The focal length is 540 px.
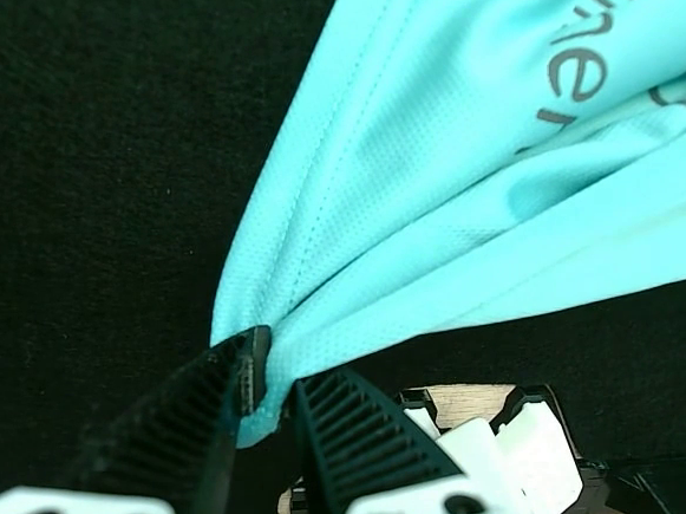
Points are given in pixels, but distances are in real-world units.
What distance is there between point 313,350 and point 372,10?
86 millimetres

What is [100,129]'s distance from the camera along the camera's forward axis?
0.156 metres

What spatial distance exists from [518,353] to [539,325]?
0.016 metres

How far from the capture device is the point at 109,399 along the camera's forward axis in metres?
0.204

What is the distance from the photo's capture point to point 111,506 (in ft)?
0.231

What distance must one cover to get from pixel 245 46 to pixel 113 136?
4.7cm

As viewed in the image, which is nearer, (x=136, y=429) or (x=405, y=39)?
(x=136, y=429)

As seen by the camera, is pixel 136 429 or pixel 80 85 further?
pixel 80 85

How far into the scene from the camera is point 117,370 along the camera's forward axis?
197mm

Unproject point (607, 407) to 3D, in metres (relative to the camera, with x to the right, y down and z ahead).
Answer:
(0.126, 0.072, 0.266)

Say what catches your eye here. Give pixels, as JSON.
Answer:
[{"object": "turquoise shirt", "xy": [458, 193]}]

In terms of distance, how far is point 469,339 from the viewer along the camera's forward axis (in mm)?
228

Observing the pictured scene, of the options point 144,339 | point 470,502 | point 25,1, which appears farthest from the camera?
point 144,339

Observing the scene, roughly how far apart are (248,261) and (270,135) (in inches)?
1.76

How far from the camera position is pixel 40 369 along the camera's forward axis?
19.2 cm

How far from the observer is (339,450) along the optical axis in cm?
9.2

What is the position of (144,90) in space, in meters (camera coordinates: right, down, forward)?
(-0.057, -0.048, 0.152)

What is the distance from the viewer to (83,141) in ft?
0.514
